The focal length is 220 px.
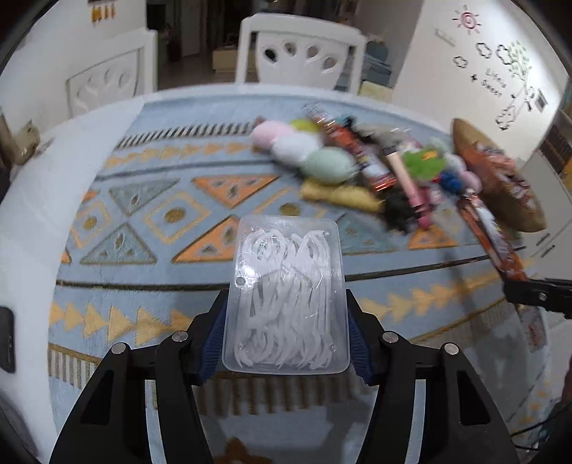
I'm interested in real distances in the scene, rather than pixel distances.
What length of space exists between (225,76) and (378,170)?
117.12 inches

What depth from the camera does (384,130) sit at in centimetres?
23.0

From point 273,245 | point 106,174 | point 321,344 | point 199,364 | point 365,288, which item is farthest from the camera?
point 106,174

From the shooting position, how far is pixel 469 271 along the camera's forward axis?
0.590ft

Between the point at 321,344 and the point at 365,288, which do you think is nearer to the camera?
the point at 321,344

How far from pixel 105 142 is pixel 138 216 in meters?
0.199

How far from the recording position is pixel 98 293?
0.126 m

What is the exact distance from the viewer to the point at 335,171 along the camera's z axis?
0.610 ft

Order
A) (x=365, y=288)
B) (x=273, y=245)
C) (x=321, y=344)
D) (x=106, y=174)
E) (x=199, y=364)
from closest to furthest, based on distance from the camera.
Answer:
1. (x=199, y=364)
2. (x=321, y=344)
3. (x=273, y=245)
4. (x=365, y=288)
5. (x=106, y=174)

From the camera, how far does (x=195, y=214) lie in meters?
0.177

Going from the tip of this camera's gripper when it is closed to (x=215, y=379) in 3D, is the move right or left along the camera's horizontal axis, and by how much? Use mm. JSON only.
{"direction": "left", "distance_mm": 43}

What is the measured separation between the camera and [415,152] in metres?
0.210

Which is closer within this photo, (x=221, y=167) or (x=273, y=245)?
(x=273, y=245)

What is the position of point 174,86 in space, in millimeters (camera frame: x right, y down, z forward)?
(-1361, -1902, 2011)

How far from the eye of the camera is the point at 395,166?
0.661ft

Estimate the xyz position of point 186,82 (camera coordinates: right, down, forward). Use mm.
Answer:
(-1237, -1977, 2072)

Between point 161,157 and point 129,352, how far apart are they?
8.72 inches

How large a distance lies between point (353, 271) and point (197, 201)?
146 millimetres

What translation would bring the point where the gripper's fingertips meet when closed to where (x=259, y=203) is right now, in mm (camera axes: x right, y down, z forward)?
(-21, -65, 60)

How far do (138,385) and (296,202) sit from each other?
0.586 ft

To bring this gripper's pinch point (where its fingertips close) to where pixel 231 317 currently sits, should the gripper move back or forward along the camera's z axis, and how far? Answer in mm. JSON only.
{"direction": "back", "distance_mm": 31}

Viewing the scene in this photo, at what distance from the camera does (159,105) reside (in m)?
0.288

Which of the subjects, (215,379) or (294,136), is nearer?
(215,379)

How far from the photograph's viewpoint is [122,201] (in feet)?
0.575

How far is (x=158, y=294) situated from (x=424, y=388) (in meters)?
0.215

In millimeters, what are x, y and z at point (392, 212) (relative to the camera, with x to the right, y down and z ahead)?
(102, -25, 189)

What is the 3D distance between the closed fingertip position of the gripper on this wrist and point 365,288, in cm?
6.9
